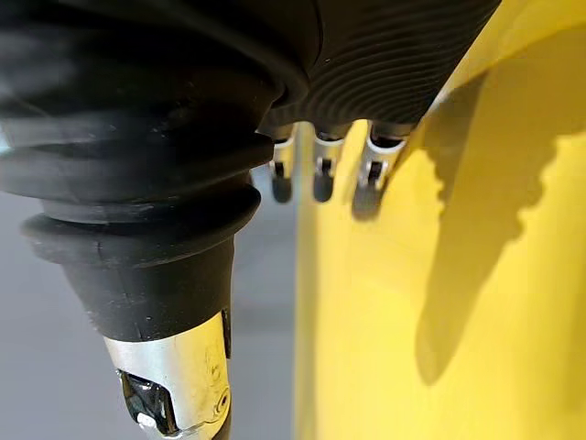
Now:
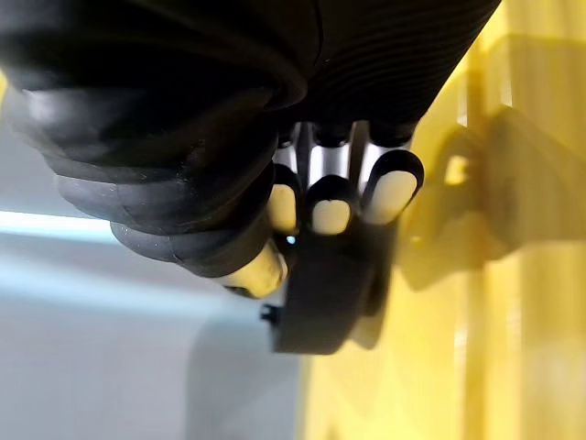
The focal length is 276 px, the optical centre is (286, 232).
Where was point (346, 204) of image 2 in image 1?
moved
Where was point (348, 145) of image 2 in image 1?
moved
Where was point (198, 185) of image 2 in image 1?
on the gripper
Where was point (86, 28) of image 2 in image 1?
on the gripper
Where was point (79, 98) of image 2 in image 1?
moved
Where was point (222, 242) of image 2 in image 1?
on the gripper
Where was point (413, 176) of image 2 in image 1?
moved
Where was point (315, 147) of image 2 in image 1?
moved
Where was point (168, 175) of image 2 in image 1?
on the gripper
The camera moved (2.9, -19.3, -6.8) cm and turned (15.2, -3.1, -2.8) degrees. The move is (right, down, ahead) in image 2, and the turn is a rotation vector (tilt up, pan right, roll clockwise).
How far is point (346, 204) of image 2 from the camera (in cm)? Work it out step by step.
Match in image 1: it moved, so can't triangulate
Depth by eye ≈ 11.9 cm
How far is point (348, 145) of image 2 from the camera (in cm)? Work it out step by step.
Match in image 1: it moved, so can't triangulate
Depth by eye ≈ 11.5 cm
